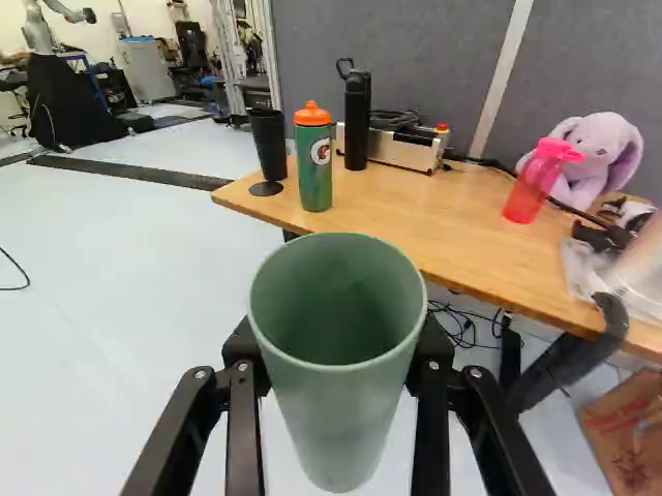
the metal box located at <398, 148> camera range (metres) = 0.740
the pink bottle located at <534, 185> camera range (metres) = 0.494
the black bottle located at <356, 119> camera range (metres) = 0.666
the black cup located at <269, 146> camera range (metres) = 0.609
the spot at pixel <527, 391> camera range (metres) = 0.715
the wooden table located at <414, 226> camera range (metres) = 0.526
